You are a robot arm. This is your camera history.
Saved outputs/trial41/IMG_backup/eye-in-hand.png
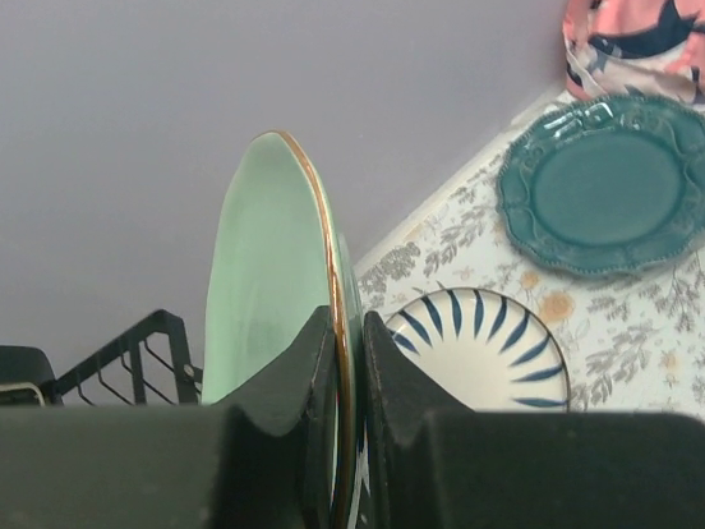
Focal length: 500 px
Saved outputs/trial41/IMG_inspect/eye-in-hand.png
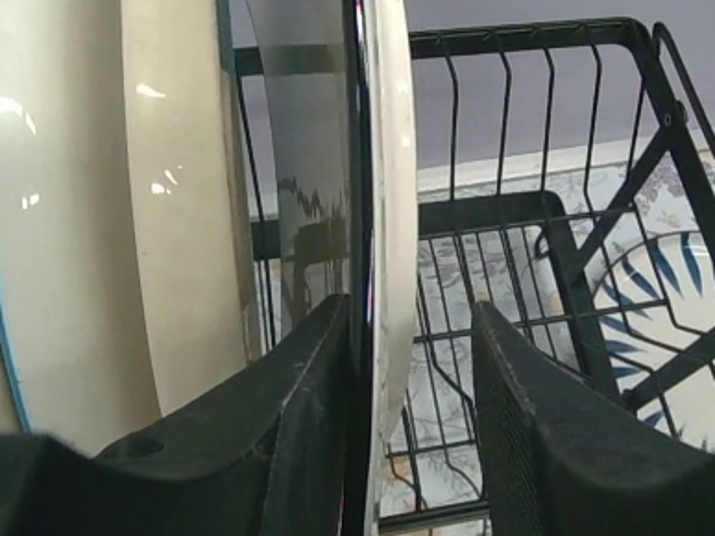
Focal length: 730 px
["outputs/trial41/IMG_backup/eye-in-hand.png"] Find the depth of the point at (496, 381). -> Roughly 464 millimeters from the viewpoint.
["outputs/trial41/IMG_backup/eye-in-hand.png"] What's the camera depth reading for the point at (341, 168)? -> That's 517 millimeters.
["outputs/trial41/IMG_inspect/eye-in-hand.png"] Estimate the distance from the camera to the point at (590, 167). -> Around 554 millimeters.
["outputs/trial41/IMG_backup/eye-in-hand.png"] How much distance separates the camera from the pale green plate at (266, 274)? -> It's roughly 221 millimeters from the lens.
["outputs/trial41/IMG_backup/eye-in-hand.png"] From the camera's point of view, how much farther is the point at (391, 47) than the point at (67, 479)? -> 428 millimeters more distance.
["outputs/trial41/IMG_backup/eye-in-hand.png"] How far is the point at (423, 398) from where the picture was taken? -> The point at (423, 398) sits about 83 millimeters away.
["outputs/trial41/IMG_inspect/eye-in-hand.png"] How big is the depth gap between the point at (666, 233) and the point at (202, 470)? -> That's about 469 millimeters.
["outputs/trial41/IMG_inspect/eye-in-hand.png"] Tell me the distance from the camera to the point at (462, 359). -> The depth is 512 millimeters.
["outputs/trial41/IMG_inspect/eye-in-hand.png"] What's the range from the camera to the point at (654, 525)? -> 39 millimeters.
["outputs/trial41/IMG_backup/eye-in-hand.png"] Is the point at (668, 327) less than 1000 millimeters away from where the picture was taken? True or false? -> true
